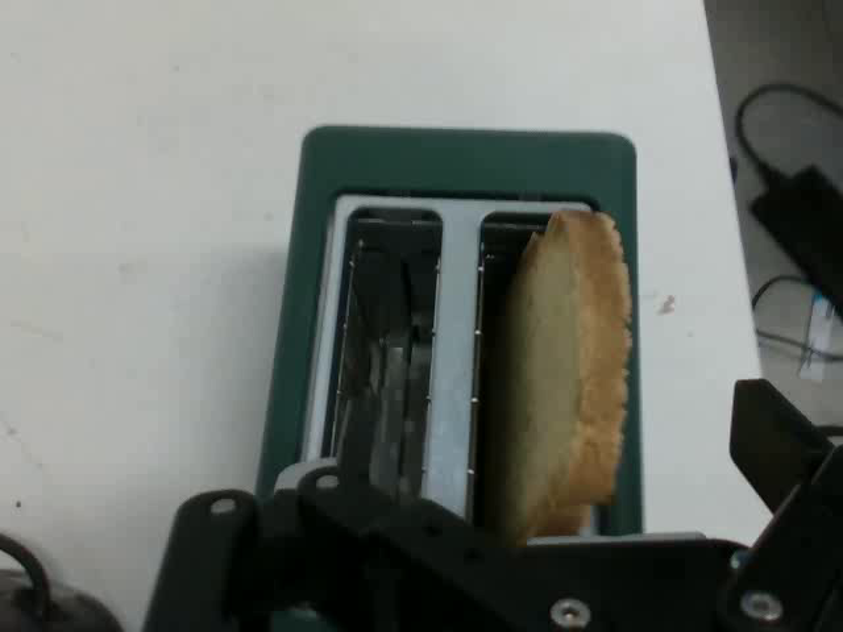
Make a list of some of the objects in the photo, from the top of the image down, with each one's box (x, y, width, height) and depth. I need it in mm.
black power adapter: [751, 166, 92, 147], 1045 mm
bread slice: [482, 211, 149, 333], 237 mm

